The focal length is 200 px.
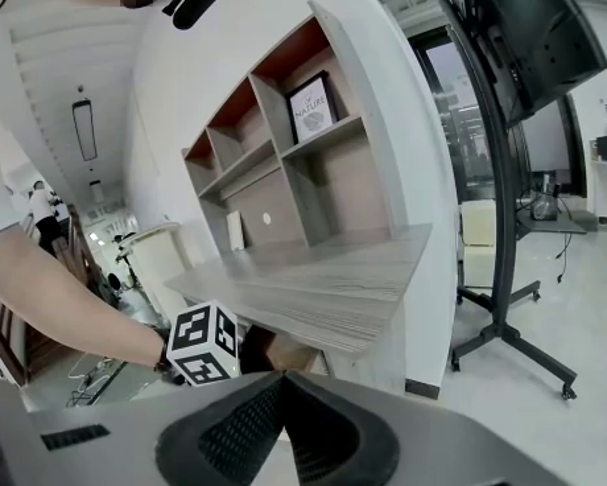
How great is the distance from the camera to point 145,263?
114.6 cm

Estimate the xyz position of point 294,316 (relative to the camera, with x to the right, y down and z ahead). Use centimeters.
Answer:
(-1.0, 9.5, 24.5)

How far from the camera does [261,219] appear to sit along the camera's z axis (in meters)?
0.901

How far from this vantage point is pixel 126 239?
1022 millimetres

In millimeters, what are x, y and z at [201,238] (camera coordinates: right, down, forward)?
(-797, -52, 1444)

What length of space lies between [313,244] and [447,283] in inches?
16.09

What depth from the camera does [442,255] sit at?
0.488 m

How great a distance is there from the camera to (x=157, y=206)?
76.63 inches

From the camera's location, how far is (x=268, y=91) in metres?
0.538

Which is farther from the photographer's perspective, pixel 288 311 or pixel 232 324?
pixel 288 311

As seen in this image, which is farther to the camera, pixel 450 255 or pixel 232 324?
pixel 450 255

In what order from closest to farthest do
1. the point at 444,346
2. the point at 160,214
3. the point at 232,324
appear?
the point at 232,324 < the point at 444,346 < the point at 160,214

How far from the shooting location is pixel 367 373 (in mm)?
357

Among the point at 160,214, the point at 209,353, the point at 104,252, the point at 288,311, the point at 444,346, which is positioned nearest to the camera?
the point at 209,353

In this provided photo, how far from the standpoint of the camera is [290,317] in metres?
0.246

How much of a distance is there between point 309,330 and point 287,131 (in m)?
0.575

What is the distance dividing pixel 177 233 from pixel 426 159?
1960 mm

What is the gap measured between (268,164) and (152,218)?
244.0 cm

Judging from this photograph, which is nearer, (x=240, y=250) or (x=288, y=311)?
(x=288, y=311)

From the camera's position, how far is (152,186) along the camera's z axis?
1858 mm

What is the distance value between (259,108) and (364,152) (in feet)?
1.455

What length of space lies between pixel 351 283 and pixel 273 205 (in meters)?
0.600

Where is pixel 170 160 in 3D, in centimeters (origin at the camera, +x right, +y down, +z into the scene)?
(-101.5, -67.9, 133.7)
